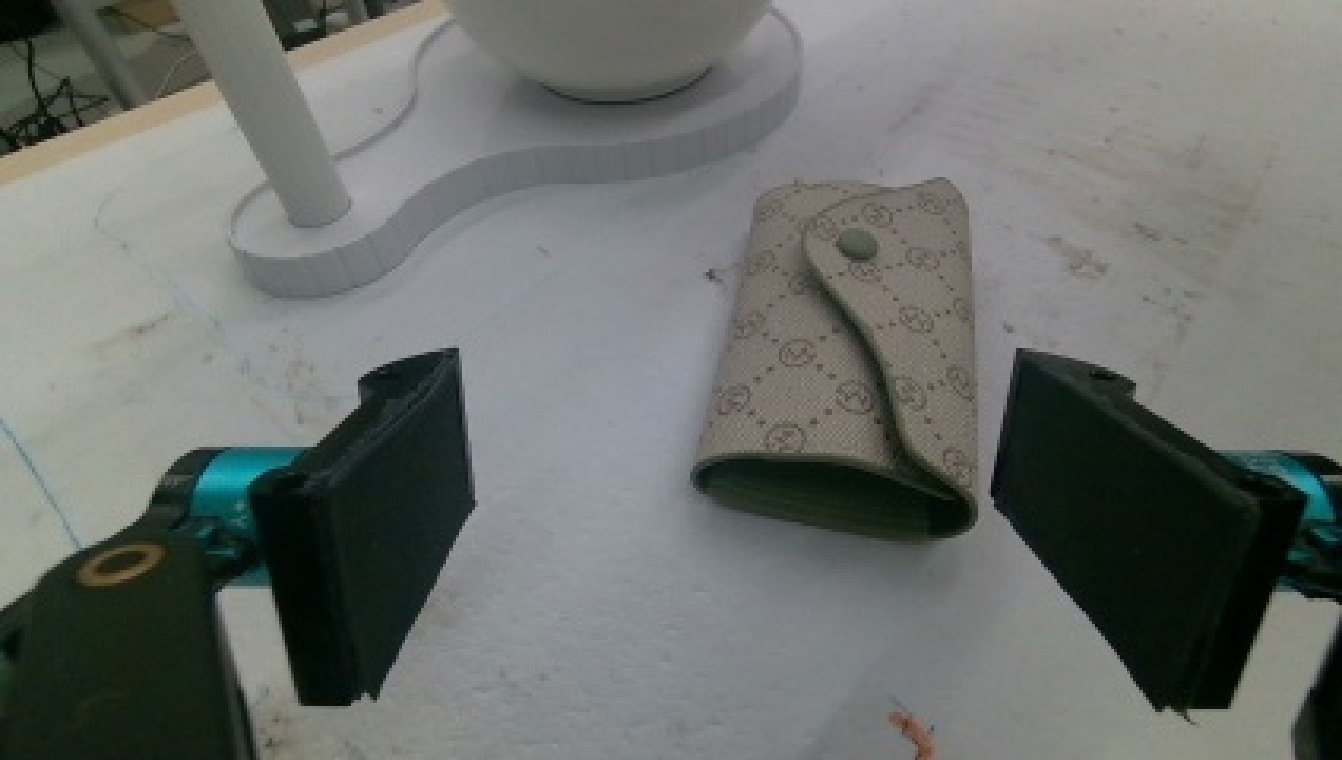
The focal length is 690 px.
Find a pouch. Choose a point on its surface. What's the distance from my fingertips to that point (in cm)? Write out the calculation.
Where the fingertips would meet: pixel (730, 425), depth ≈ 11.4 cm
Pouch: pixel (856, 365), depth ≈ 15.5 cm
Forward = object depth - fingertip depth = 15.5 - 11.4 = 4.1 cm
Right of the fingertips ≈ 3.2 cm
Down from the fingertips ≈ -1.1 cm
Total distance = √(forward² + right² + down²) = √(4.1² + 3.2² + (-1.1)²) = 5.3 cm
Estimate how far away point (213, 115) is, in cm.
29.7
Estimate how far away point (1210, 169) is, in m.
0.252
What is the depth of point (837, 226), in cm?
18.1
